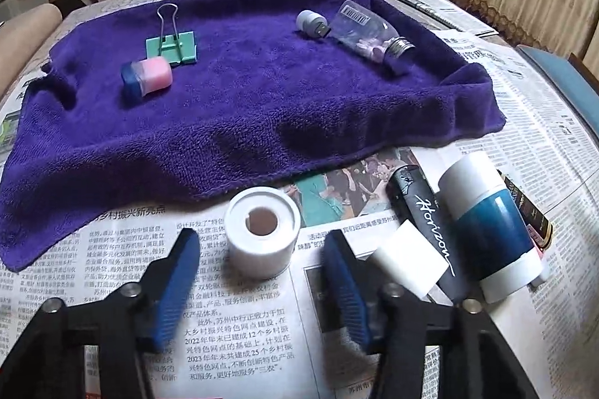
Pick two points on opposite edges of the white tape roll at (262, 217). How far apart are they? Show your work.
Actual size ≈ 2.6 cm
Edges: (224, 223), (295, 241)
Apparent size = √((295 - 224)² + (241 - 223)²) = 73 px
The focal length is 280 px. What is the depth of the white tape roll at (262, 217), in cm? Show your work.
Distance = focal length × actual size / apparent size = 280 × 2.6 / 73 = 10.0 cm
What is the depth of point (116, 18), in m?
0.231
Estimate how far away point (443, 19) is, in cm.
32.6
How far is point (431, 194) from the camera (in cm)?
12.8
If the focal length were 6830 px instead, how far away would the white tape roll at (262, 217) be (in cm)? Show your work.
Distance = focal length × actual size / apparent size = 6830 × 2.6 / 73 = 243.3 cm
